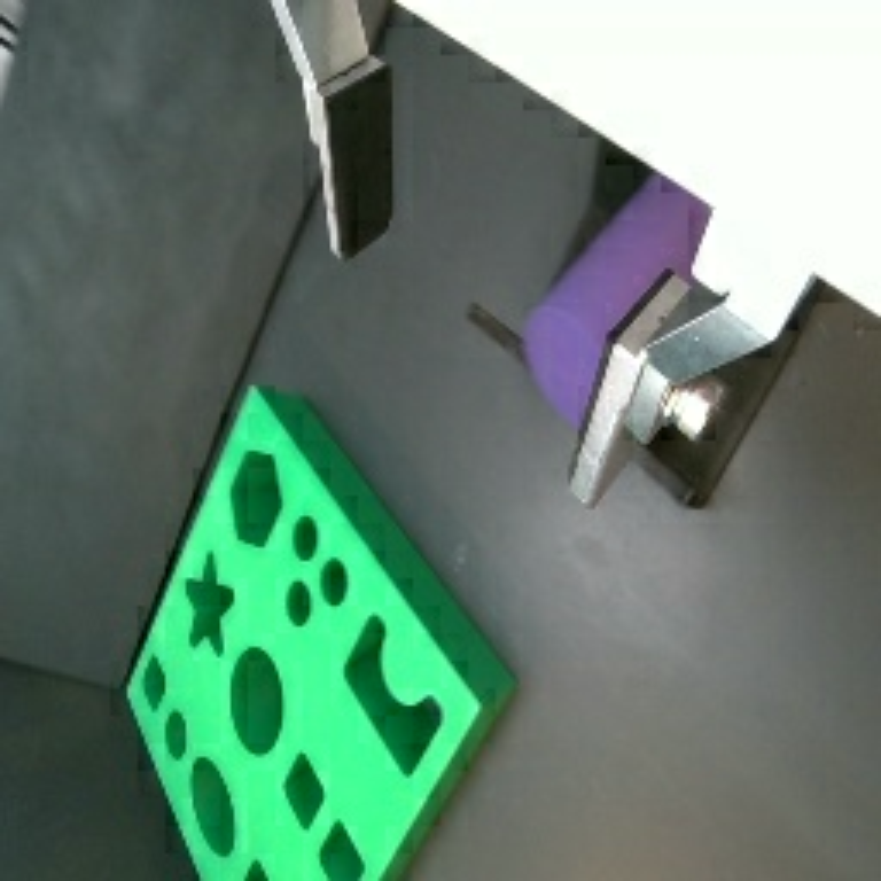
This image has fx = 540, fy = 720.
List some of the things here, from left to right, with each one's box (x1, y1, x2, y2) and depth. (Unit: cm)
- green shape sorting board: [127, 389, 513, 881]; 33.6 cm
- purple cylinder: [523, 176, 709, 427]; 22.3 cm

